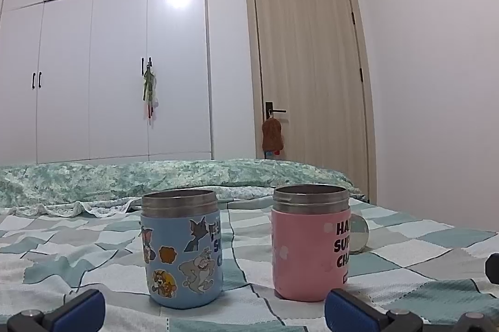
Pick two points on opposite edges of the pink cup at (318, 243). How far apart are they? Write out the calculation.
Real size ≈ 7.9 cm
Endpoints: (272, 243), (349, 243)
Apparent size = 349 - 272 = 77 px
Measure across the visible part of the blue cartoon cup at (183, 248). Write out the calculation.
Real size ≈ 8.0 cm
Endpoints: (143, 251), (221, 247)
Apparent size = √((221 - 143)² + (251 - 247)²) = 78 px
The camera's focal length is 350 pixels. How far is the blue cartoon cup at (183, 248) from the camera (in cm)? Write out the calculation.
Depth = focal length × real size / apparent size = 350 × 8.0 / 78 = 35.9 cm
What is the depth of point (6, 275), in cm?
40.5
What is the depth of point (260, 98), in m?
2.381
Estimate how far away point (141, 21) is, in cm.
226.8
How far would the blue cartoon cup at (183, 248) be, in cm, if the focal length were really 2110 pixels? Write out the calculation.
Depth = focal length × real size / apparent size = 2110 × 8.0 / 78 = 216.4 cm
